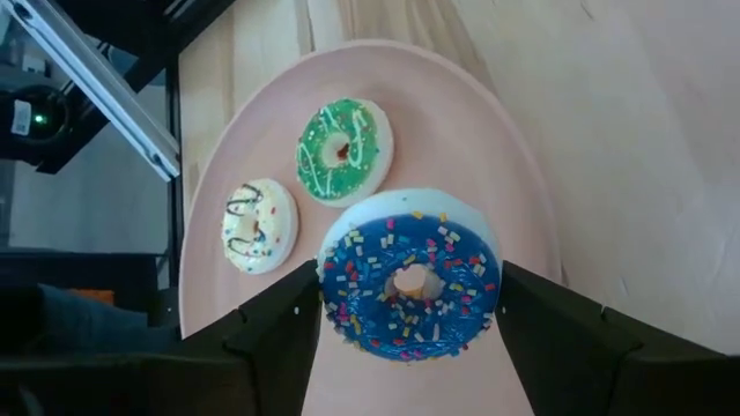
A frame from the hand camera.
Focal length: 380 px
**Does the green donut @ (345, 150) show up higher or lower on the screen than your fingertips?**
Higher

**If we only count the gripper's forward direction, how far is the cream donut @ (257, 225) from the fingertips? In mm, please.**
77 mm

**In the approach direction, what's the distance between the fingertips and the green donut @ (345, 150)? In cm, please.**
6.7 cm

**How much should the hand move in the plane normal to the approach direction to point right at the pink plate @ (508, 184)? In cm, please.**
3.4 cm right and 2.1 cm up

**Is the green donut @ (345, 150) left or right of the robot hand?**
Left

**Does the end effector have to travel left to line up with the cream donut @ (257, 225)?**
Yes

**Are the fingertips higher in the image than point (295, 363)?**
Yes

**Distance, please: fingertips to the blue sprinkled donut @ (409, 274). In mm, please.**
12 mm

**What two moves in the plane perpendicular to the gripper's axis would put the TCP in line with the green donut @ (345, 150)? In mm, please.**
22 mm left and 22 mm up

